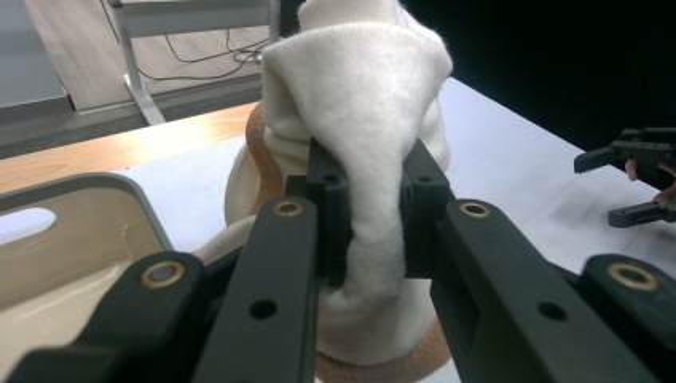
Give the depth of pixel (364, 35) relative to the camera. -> 9.9 centimeters.
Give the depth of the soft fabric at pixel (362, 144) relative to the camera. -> 9.2 centimeters.
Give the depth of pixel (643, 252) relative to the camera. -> 40.2 centimeters.
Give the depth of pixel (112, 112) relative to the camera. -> 158.0 centimeters.
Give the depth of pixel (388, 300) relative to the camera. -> 8.7 centimeters.
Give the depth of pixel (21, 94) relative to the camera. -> 135.2 centimeters.
